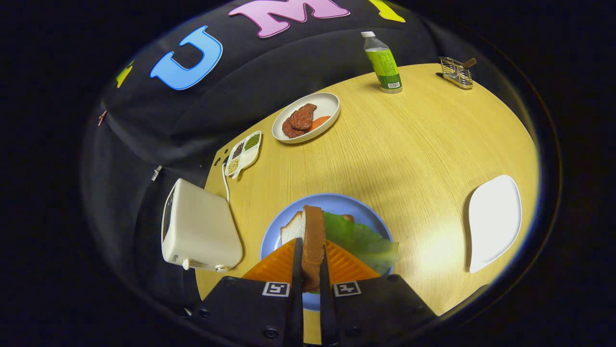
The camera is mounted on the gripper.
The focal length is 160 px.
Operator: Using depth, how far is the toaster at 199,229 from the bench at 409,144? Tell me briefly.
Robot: It comes to 0.397 meters.
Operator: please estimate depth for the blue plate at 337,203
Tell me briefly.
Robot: About 0.224 meters from the camera.
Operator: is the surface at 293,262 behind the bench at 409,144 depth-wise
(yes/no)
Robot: No.
